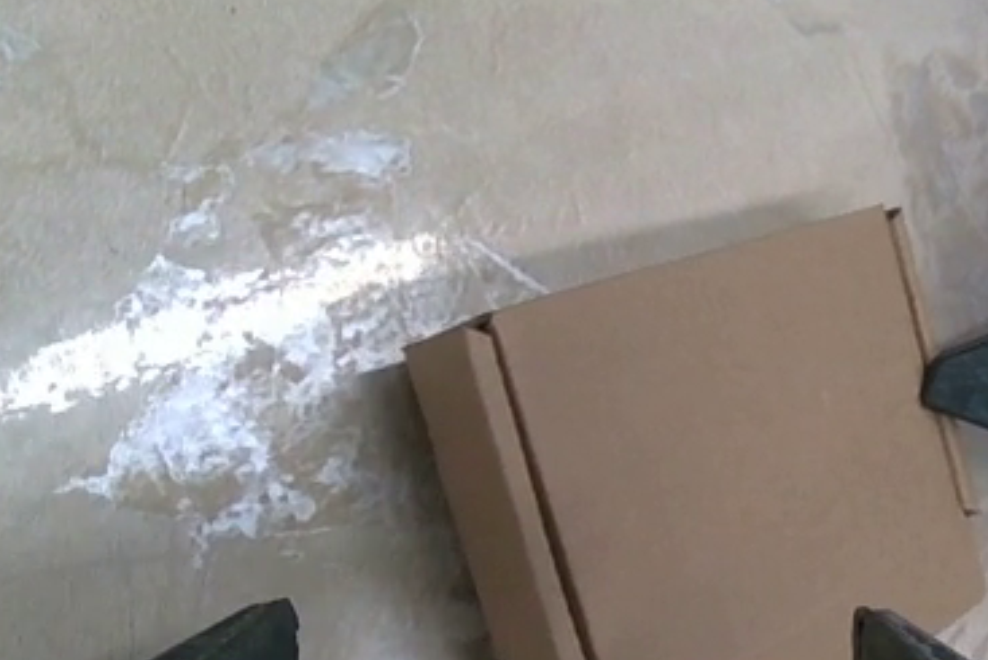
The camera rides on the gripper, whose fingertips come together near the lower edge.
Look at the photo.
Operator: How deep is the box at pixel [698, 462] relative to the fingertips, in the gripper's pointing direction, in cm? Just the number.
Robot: 6.0
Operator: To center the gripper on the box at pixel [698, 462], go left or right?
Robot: right
